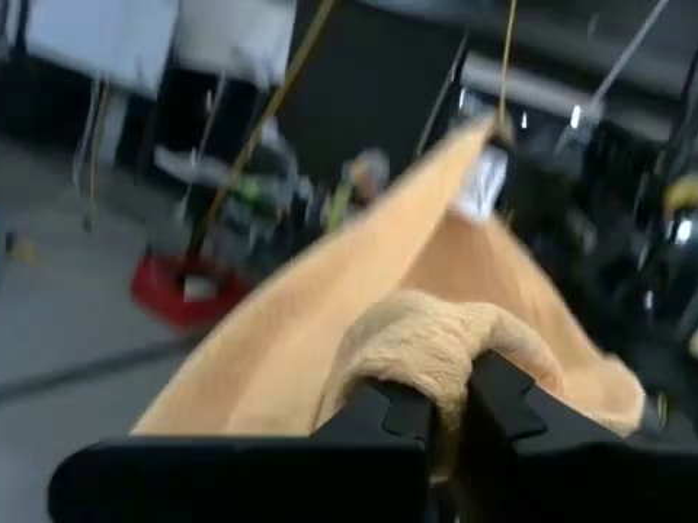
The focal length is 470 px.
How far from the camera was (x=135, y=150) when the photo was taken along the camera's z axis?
4165mm

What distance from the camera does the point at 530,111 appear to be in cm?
305.3

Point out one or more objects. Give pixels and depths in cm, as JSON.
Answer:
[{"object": "orange towel", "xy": [413, 349], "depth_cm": 8.3}]

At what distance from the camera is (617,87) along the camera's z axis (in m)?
2.879

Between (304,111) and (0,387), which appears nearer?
(0,387)

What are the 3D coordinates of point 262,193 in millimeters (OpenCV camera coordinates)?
(-441, -348, 2469)

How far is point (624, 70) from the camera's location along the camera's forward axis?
9.385 ft

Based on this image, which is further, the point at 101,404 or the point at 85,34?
the point at 85,34

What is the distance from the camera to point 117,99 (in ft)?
13.400

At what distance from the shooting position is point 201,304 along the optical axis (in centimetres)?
258.1

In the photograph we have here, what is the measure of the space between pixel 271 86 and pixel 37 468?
2.722 metres

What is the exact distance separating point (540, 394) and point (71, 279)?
3.002 meters

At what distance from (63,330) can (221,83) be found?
7.072 ft

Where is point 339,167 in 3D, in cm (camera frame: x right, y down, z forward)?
(-5.7, -62.8, 318.3)

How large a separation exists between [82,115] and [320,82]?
2.206 meters

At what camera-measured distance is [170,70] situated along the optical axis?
377.7cm

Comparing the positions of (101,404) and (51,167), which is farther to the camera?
(51,167)

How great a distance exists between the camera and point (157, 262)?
277.8 centimetres
